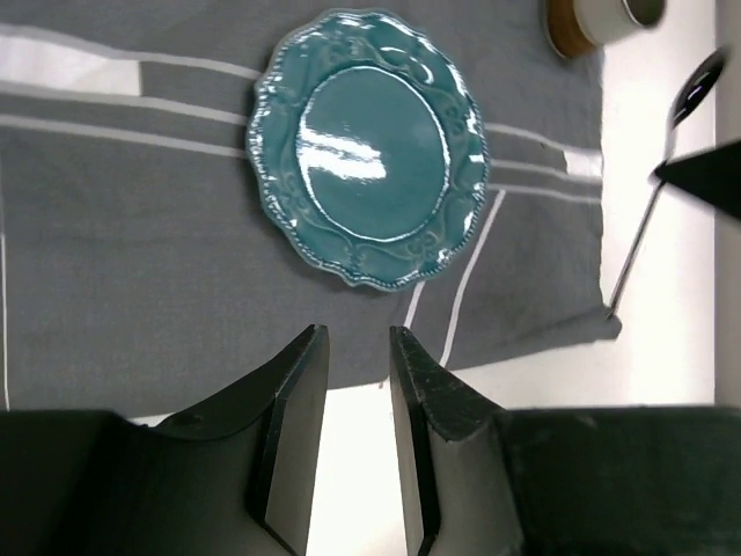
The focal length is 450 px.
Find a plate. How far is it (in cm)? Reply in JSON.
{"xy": [366, 144], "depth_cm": 34.5}
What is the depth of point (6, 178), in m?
0.237
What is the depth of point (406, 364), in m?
0.105
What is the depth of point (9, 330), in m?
0.241
